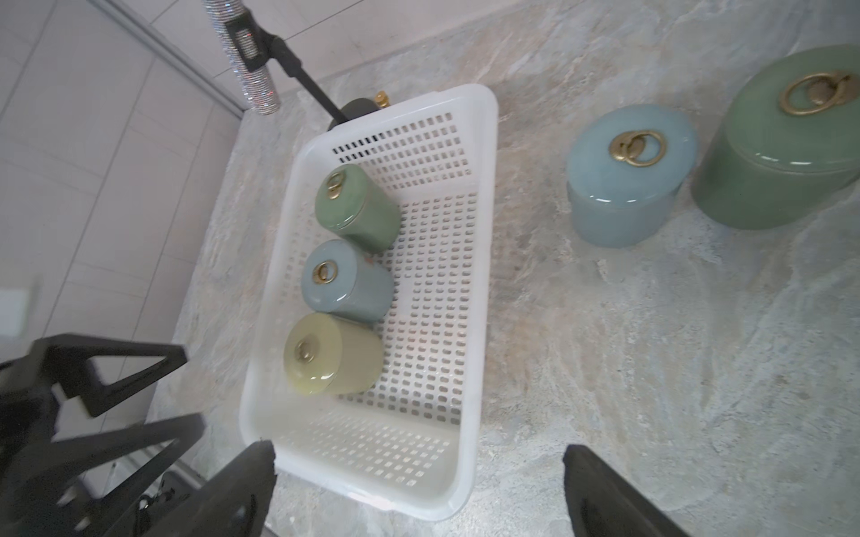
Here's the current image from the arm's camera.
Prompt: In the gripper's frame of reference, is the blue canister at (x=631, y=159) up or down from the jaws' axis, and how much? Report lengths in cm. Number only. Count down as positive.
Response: -6.4

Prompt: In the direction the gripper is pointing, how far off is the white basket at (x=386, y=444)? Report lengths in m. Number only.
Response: 0.149

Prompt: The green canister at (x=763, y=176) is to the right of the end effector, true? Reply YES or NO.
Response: YES

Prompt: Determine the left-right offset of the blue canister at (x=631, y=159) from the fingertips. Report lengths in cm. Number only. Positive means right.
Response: 15.2

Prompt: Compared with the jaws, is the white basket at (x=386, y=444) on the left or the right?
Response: left

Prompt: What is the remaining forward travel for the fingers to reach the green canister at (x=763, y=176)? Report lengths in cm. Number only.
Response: 14.8

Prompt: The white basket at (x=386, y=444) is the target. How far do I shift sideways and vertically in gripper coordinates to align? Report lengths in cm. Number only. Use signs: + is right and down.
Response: (-3.5, 19.5)

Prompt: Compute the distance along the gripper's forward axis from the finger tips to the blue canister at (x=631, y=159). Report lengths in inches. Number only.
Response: 6.7

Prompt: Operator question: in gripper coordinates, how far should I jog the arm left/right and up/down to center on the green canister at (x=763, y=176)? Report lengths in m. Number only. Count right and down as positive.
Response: (0.228, -0.057)

